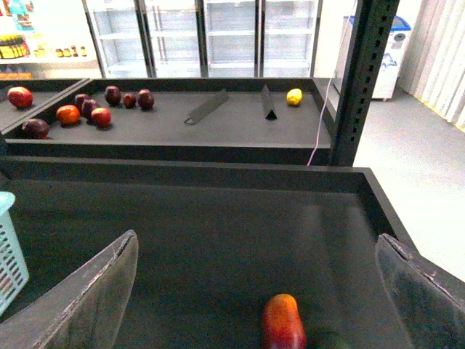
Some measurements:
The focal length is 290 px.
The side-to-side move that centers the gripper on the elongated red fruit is 2.8 inches to the right.
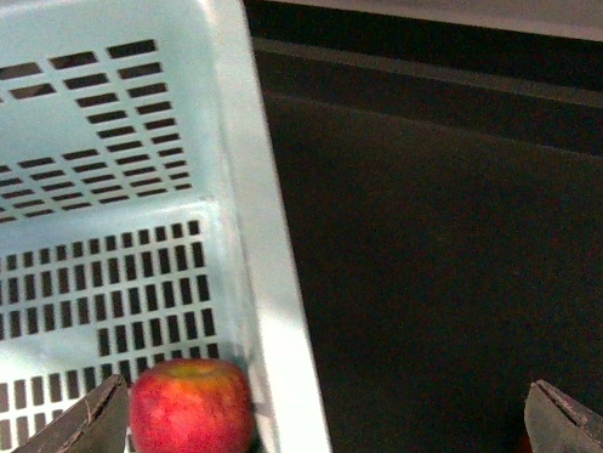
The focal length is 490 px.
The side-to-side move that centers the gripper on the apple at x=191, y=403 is 2.5 inches to the left.
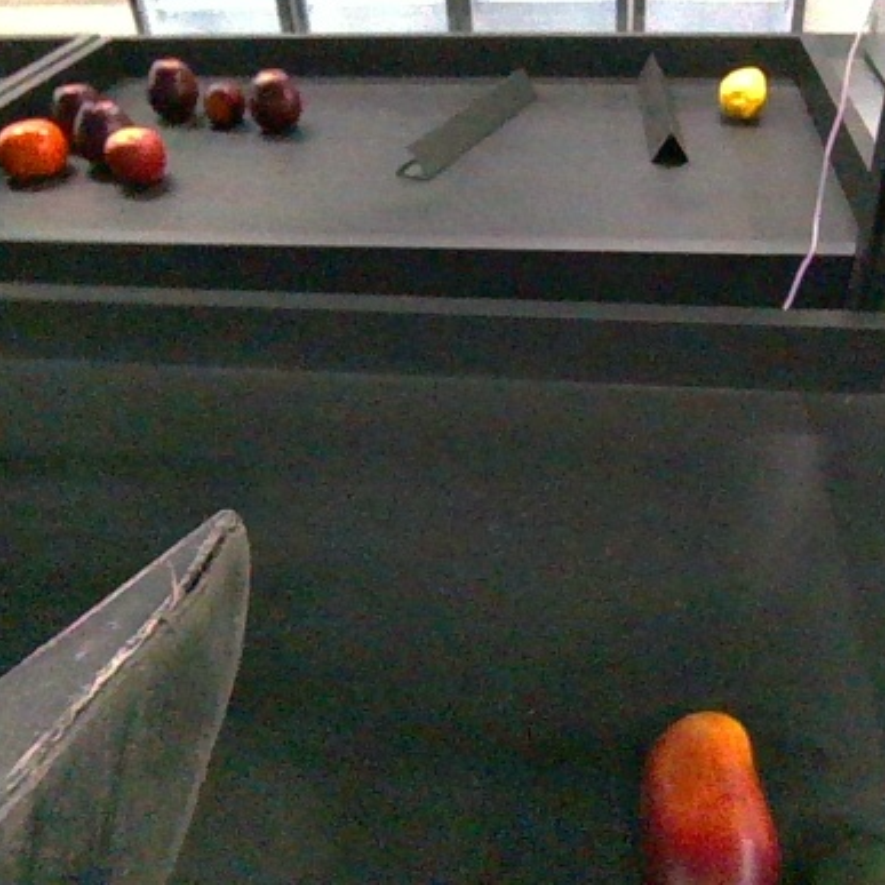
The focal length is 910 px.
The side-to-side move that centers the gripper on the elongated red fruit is 2.8 inches to the right.
